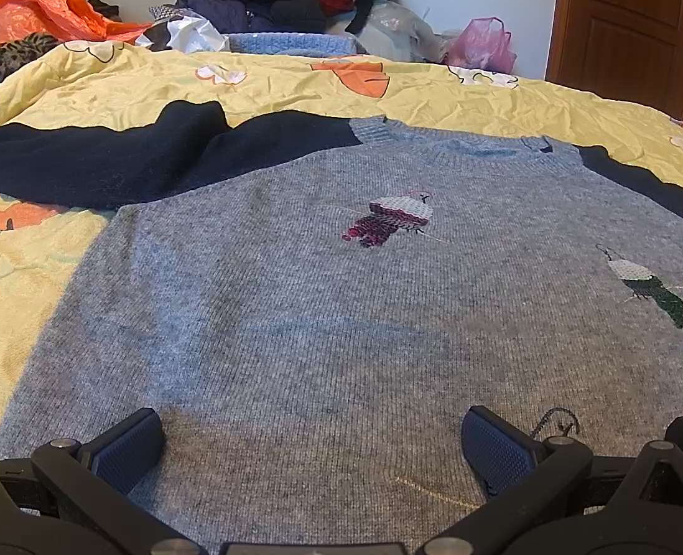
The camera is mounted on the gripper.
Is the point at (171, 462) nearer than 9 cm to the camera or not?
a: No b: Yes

a

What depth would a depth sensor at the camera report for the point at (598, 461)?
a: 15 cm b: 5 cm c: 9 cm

c

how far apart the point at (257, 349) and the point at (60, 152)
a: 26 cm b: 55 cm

a

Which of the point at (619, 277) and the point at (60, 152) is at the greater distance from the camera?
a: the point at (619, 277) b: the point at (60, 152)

b

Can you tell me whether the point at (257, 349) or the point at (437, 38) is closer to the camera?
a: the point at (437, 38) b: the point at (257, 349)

b

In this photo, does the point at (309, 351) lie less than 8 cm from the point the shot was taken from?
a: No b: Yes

a

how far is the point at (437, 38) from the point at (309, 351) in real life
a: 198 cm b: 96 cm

a

